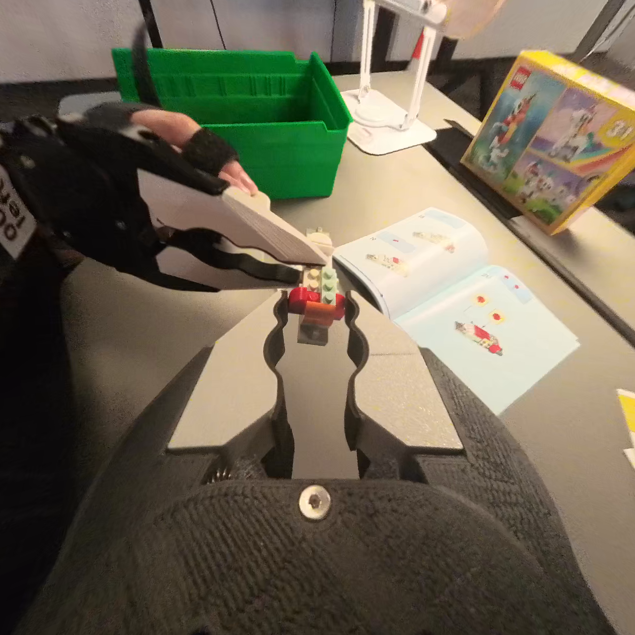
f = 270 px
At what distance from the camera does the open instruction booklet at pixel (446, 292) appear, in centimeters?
31.3 centimetres
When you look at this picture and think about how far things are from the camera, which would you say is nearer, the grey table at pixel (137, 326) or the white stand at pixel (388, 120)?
The grey table
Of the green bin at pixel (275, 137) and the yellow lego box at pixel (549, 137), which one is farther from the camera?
The yellow lego box
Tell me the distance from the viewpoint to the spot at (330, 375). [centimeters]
25.4 centimetres
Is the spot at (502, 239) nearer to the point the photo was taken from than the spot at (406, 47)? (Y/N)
Y
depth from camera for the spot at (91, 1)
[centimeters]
171.6 centimetres
